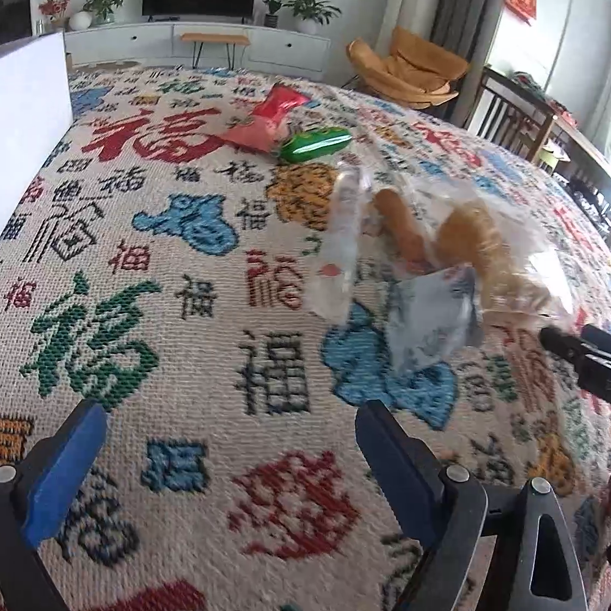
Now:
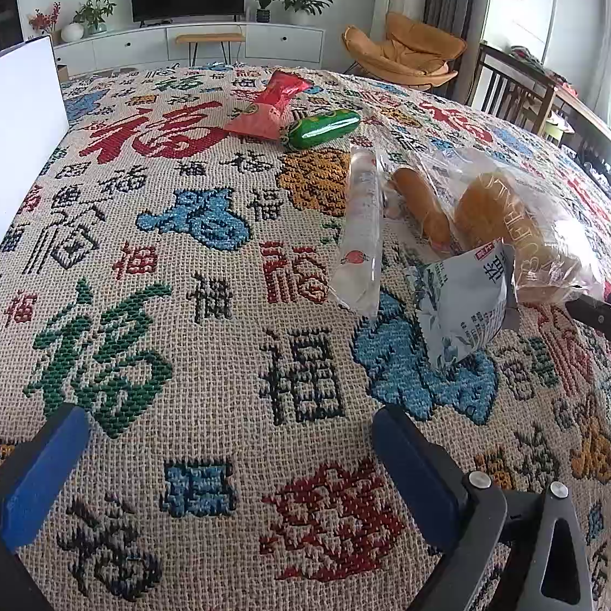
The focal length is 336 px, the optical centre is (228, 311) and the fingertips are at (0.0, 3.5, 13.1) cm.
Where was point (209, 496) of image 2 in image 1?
[185, 473]
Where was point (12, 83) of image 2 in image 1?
[23, 78]
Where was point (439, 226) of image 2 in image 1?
[414, 246]
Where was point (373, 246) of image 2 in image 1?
[348, 260]
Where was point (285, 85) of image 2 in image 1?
[283, 99]
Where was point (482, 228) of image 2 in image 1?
[458, 252]
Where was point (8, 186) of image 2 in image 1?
[12, 178]
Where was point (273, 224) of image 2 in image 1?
[259, 233]
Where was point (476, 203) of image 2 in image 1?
[454, 228]
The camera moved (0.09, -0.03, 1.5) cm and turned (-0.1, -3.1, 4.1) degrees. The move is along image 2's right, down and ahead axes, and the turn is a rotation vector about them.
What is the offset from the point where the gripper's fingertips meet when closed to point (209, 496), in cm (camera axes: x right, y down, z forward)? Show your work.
Match in image 1: (185, 473)
Lens distortion: too large to triangulate
Depth by eye ~ 9.6 cm
Right of the camera ~ -0.6 cm
Down from the camera ~ 5.9 cm
From the fingertips = (right, down, depth) - fingertips = (-0.6, 5.9, 9.6) - (0.0, 3.5, 13.1) = (-0.6, 2.4, -3.5) cm
Between the fingers? maybe
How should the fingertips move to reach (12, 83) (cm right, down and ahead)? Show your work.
Match in image 1: (23, 78)
Lens distortion: too large to triangulate
Depth by eye ~ 14.9 cm
Right of the camera ~ -14.4 cm
Down from the camera ~ -15.2 cm
From the fingertips = (right, down, depth) - fingertips = (-14.4, -15.2, 14.9) - (0.0, 3.5, 13.1) = (-14.4, -18.7, 1.8) cm
Between the fingers? no
